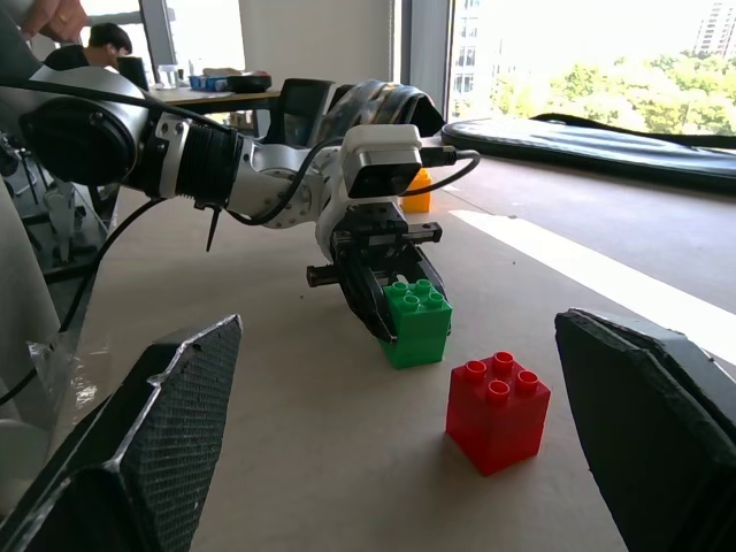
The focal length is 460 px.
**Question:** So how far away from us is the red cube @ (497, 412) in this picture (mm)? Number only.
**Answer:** 183

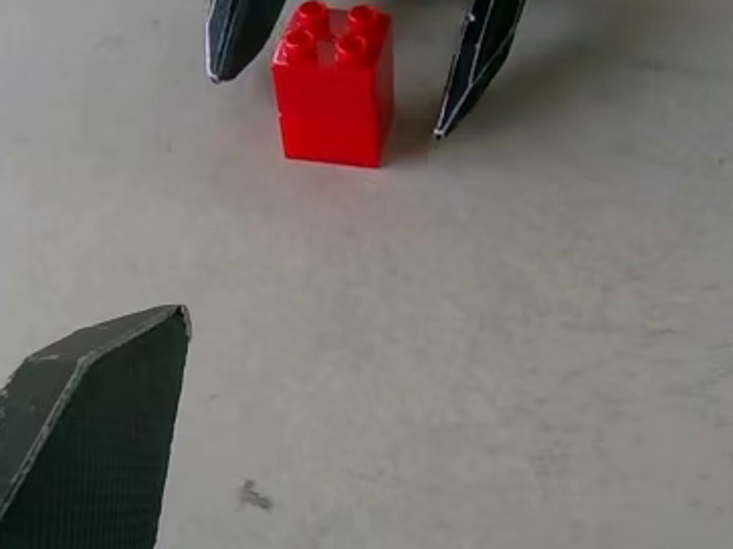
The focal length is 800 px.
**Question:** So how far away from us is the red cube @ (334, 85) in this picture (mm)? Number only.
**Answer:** 245

